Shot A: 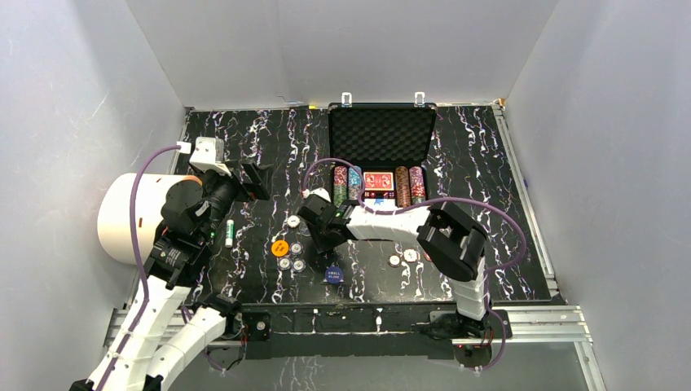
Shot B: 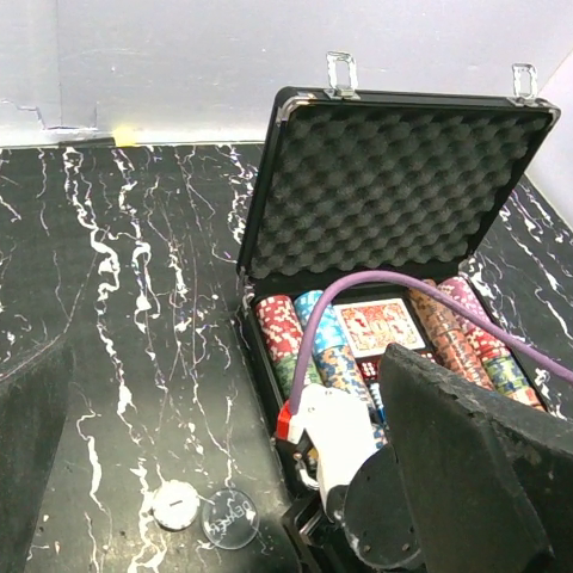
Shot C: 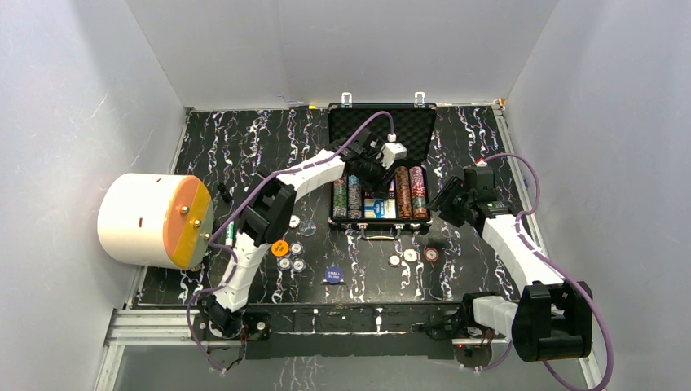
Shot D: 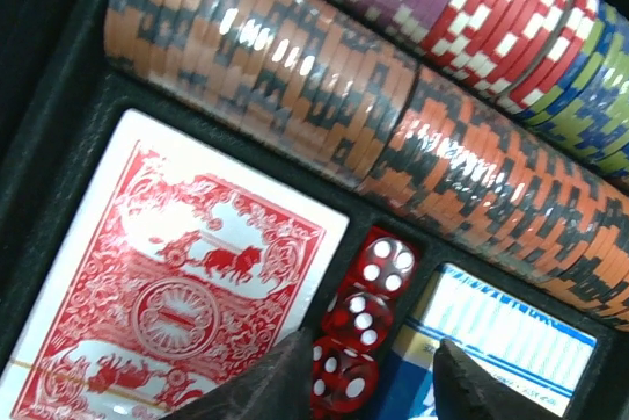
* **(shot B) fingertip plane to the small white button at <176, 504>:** 57 mm
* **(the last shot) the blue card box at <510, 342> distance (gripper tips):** 48 mm
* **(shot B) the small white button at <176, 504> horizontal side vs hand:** Left
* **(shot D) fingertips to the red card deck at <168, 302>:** 57 mm
